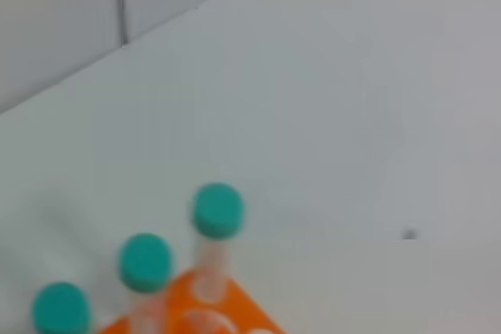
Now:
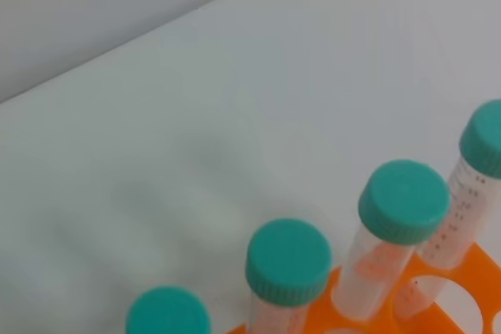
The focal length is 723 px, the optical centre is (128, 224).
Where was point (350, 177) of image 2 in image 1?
[167, 230]
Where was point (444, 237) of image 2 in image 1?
[205, 283]
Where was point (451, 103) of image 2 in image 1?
[245, 163]
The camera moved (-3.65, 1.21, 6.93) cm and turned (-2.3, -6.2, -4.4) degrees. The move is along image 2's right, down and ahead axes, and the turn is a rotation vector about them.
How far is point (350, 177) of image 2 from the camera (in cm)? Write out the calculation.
In image 1: (167, 230)
Lens distortion: small
Corrected for the turn = (167, 230) rotated by (2.3, 6.2, 4.4) degrees = (247, 207)
Shift in x = 247 - 350 = -103 px
Pixels from centre = 247 - 128 = 119 px
Depth = (focal length * move right - pixels from centre * move ahead) / shift = (723 * (-3.65) - 119 * 6.93) / (-103) = (-2638.95 - 824.67) / (-103) = -3463.62 / (-103) = 33.6 cm
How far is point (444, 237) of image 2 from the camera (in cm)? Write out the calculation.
In image 1: (205, 283)
Lens distortion: small
Corrected for the turn = (205, 283) rotated by (2.3, 6.2, 4.4) degrees = (281, 263)
Shift in x = 281 - 444 = -163 px
Pixels from centre = 281 - 128 = 153 px
Depth = (focal length * move right - pixels from centre * move ahead) / shift = (723 * (-3.65) - 153 * 6.93) / (-163) = (-2638.95 - 1060.29) / (-163) = -3699.24 / (-163) = 22.7 cm
